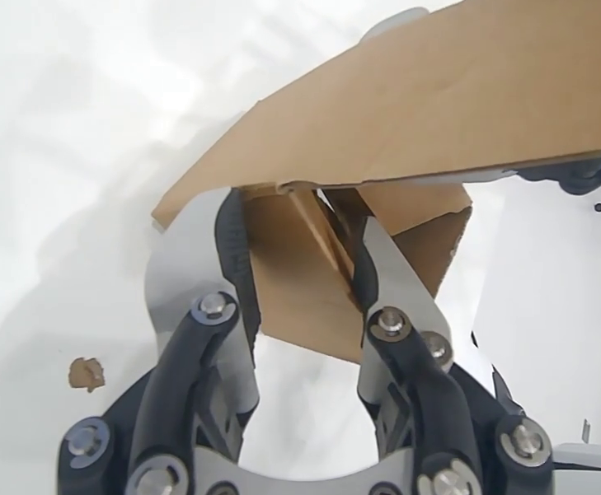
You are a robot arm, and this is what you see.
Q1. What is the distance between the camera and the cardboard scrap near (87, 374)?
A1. 0.148 m

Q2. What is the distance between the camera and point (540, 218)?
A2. 2.045 m

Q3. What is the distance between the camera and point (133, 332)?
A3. 0.159 m

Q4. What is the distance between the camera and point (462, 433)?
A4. 0.068 m

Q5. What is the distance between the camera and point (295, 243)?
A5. 0.121 m

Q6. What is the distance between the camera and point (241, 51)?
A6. 0.198 m

